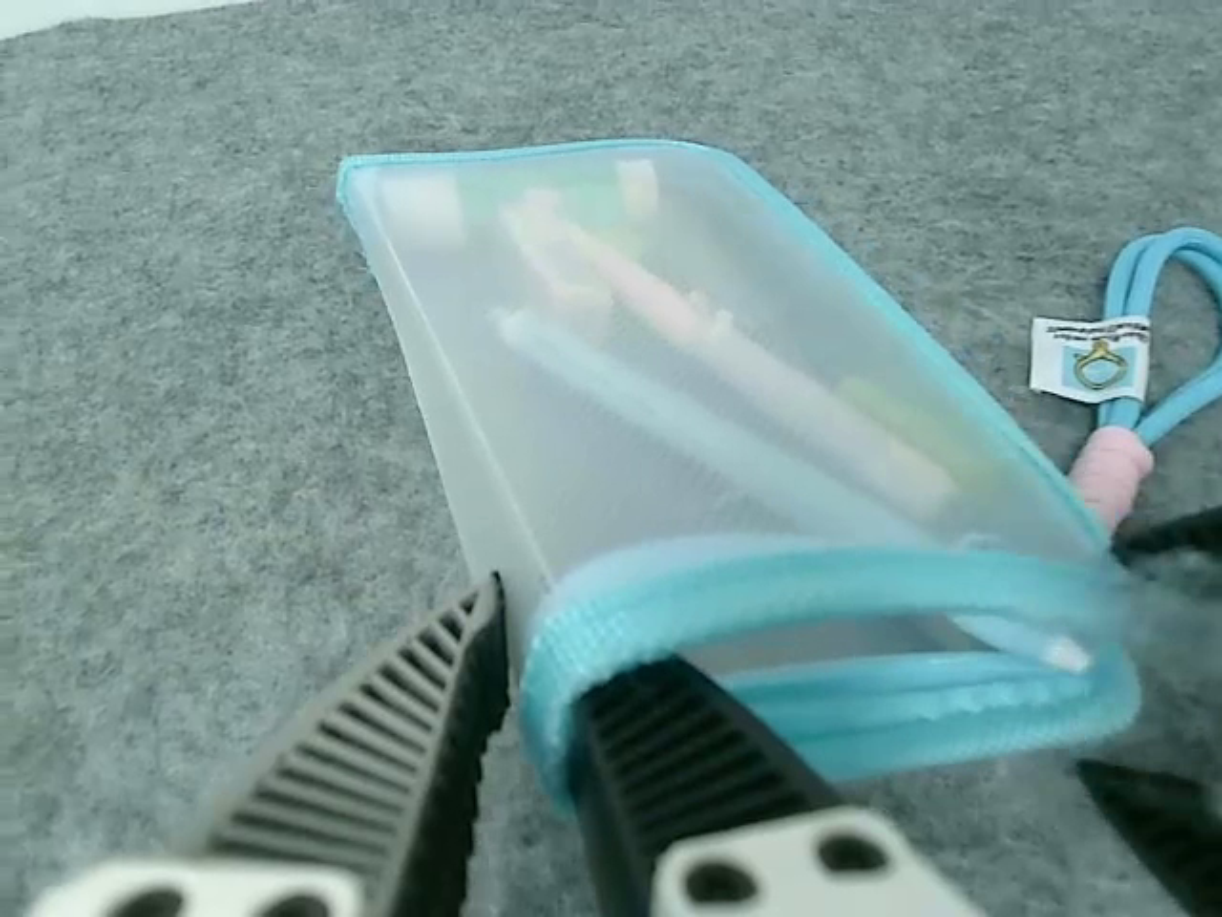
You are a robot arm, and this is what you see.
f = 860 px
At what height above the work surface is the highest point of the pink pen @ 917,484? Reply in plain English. Measured up from the work surface, the highest point of the pink pen @ 917,484 is at 24 mm.
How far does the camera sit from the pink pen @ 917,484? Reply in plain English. Seen from the camera, the pink pen @ 917,484 lies at a depth of 195 mm.
